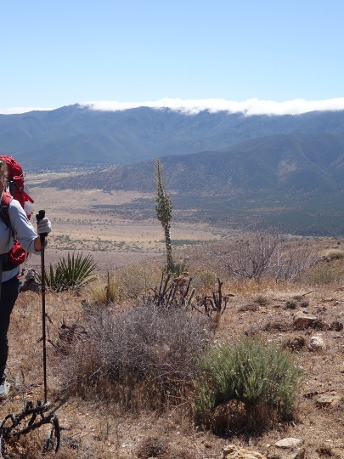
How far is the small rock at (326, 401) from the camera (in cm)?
372.7
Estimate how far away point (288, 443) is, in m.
3.19
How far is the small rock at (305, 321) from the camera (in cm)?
557.8
